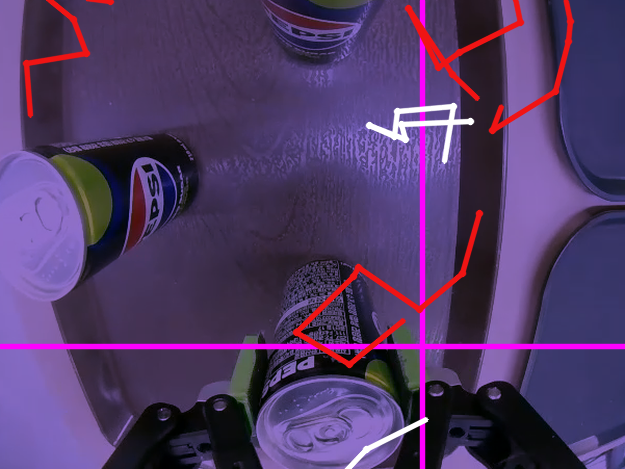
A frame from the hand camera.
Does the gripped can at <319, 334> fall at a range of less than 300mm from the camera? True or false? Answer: True
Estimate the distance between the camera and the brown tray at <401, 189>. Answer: 212mm
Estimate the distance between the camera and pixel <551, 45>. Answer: 182mm
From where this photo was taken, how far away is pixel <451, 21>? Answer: 183mm
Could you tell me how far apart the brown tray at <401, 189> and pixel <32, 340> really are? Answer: 321mm
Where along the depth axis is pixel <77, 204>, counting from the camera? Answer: 98mm
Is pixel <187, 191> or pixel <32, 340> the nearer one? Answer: Pixel <187, 191>
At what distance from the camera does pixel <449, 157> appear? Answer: 206mm
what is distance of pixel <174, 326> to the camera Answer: 241mm
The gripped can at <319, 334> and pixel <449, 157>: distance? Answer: 132mm
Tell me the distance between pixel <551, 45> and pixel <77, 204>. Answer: 261mm
